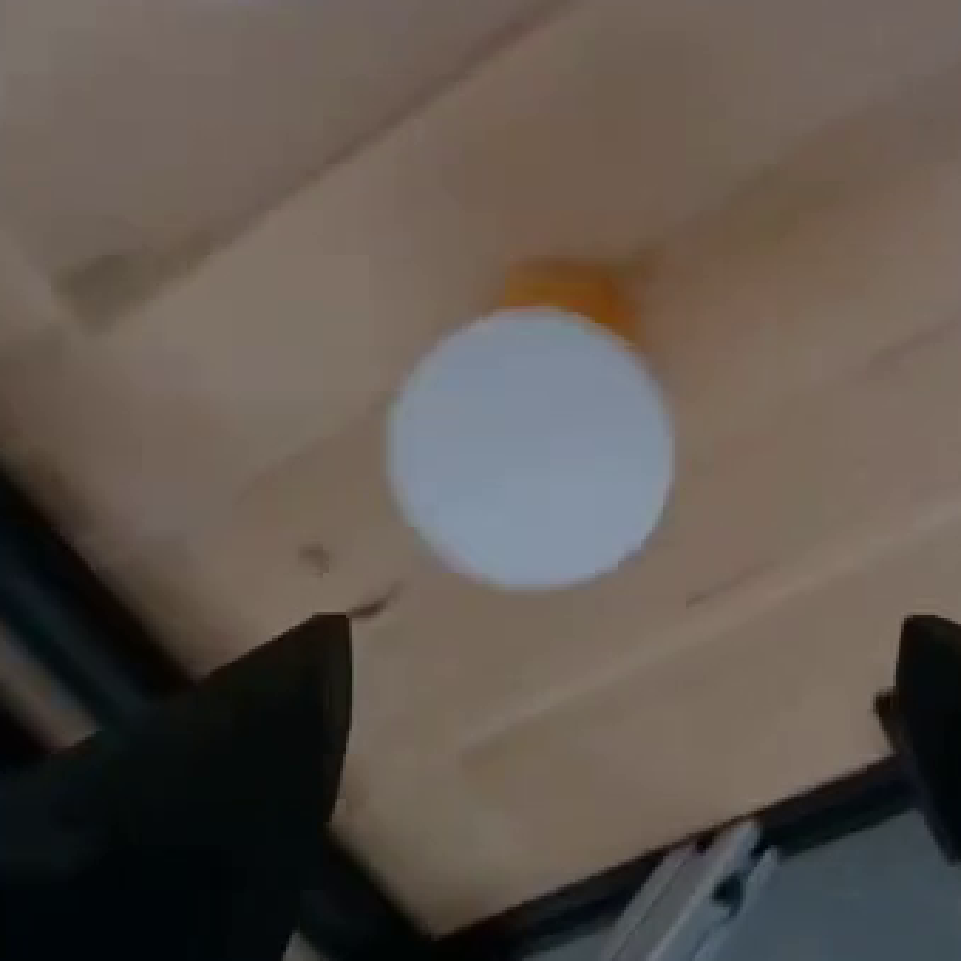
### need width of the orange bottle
Approximately 4.4 cm.

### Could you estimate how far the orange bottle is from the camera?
Approximately 14.3 cm.

